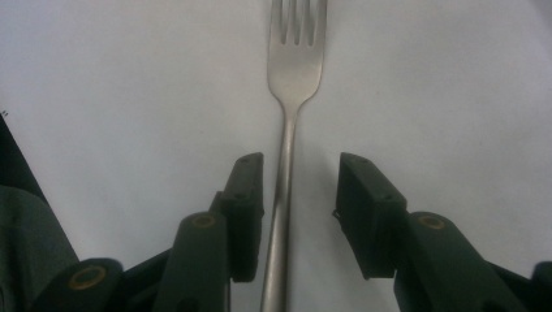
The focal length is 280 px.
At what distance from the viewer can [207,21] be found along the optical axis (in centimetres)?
12.7

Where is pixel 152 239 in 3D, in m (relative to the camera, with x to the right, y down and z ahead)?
(-0.055, 0.038, 0.128)

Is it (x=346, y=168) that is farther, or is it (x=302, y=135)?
(x=302, y=135)

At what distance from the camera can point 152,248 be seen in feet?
0.419

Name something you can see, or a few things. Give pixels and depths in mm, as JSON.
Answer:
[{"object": "silver metal fork", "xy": [290, 117], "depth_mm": 123}]

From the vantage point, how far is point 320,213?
0.399 feet

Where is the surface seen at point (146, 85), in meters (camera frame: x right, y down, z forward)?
(-0.059, -0.033, 0.128)

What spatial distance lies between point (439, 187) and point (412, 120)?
0.031 meters

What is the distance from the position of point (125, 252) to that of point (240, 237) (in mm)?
83

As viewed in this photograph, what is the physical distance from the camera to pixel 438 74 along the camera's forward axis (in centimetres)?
11.9

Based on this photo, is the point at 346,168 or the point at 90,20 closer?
the point at 346,168

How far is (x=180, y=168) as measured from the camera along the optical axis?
0.127 meters

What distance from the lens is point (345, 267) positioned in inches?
4.74

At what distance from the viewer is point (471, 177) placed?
11.7 centimetres

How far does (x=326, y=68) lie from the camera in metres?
0.122

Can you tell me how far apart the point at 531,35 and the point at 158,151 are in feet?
0.544

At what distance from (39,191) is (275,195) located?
0.366 feet
